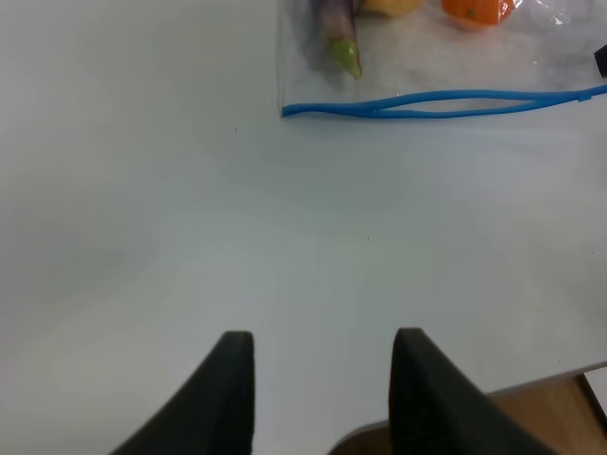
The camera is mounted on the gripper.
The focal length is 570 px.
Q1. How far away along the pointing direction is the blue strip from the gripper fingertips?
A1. 36 centimeters.

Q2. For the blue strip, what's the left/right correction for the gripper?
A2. Right: 5 centimeters.

